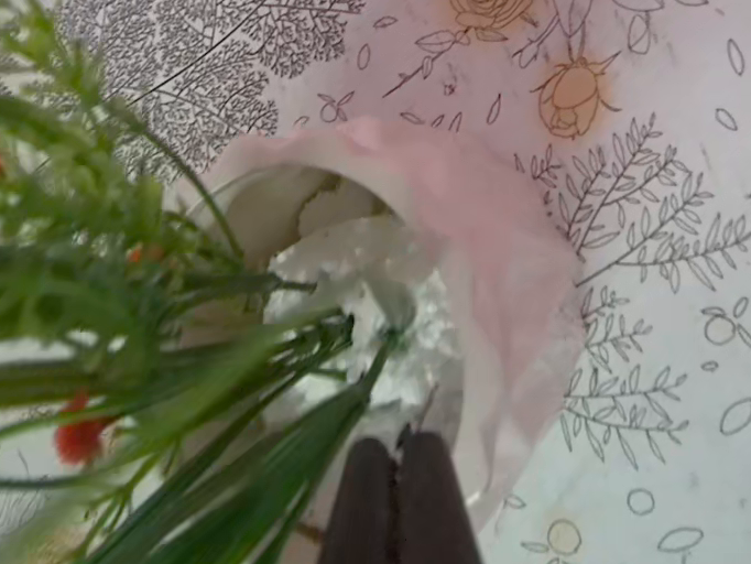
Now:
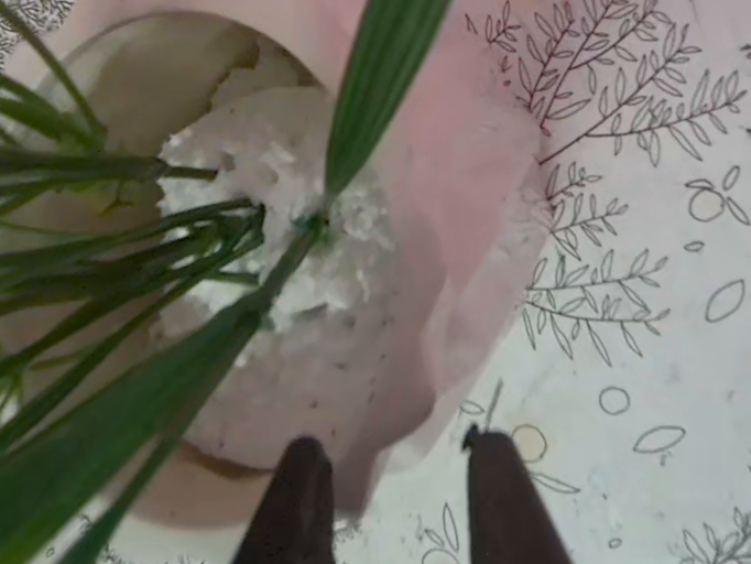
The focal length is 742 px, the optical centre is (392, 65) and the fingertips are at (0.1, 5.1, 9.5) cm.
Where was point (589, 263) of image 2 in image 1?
[619, 376]
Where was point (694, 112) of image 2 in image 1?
[708, 249]
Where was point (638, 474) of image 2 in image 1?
out of view
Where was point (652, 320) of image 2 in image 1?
[673, 429]
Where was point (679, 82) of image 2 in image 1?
[695, 221]
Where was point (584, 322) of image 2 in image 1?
[614, 428]
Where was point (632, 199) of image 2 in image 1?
[656, 321]
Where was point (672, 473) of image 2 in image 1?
out of view
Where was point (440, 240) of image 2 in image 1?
[493, 350]
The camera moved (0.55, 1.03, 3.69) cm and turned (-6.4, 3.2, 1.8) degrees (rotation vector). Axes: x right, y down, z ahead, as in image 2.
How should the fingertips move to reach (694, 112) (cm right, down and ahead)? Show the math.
Same point in image 1: (708, 249)
Lens distortion: small, but non-square pixels can throw off triangulation
Estimated depth ≈ 15.9 cm
Right of the camera = (x - centre x) * depth / focal length = (694 - 392) * 15.9 / 742 = 6.5 cm
Down from the camera = (y - centre y) * depth / focal length = (112 - 65) * 15.9 / 742 = 1.0 cm
Offset = (right, down, depth) - fingertips = (6.5, 1.0, 15.9) - (0.1, 5.1, 9.5) = (6.4, -4.1, 6.4) cm
Is that point where the fingertips would close? no
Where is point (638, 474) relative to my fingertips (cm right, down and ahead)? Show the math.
Same point in image 1: out of view, so can't triangulate
Estimated depth ≈ 16.2 cm
Right of the camera ≈ 5.4 cm
Down from the camera ≈ 8.3 cm
Offset = (right, down, depth) - fingertips = (5.4, 8.3, 16.2) - (0.1, 5.1, 9.5) = (5.3, 3.2, 6.7) cm
Is that point where the fingertips would close? no
